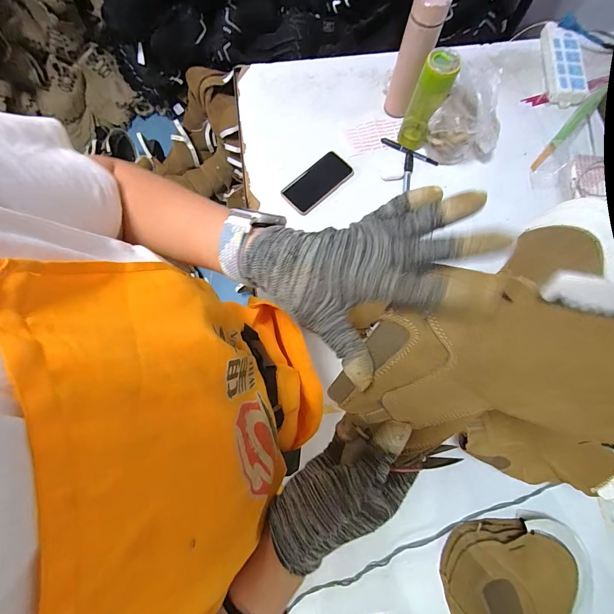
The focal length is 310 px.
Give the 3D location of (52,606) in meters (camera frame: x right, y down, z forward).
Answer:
(-0.107, 0.126, 0.132)

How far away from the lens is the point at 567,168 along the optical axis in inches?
27.44

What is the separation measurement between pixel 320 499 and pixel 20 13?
7.508 feet

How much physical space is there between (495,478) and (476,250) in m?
0.572

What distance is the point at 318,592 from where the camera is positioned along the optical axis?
0.517m

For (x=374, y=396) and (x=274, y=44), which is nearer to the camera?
(x=374, y=396)

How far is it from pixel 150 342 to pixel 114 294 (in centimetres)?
3.8

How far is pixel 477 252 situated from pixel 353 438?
18.7cm

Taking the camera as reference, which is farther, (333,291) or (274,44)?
(274,44)

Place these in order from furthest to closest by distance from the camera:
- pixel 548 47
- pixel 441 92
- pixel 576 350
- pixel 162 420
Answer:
pixel 548 47
pixel 441 92
pixel 162 420
pixel 576 350

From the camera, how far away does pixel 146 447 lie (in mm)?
188

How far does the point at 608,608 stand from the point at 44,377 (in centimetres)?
87.2

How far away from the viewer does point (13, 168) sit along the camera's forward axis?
202mm

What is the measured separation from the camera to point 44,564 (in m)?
0.133

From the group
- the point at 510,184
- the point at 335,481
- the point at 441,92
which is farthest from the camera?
the point at 510,184

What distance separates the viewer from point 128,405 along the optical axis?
0.184m

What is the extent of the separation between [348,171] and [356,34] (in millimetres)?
1126

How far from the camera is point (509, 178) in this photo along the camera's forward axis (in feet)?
2.390

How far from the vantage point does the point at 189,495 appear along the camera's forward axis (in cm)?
19.9

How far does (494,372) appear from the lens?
206mm

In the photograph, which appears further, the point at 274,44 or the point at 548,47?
the point at 274,44

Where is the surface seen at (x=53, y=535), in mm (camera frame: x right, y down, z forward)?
(-112, 100, 137)

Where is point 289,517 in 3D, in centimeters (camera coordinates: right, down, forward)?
(-1.4, 16.7, 24.8)
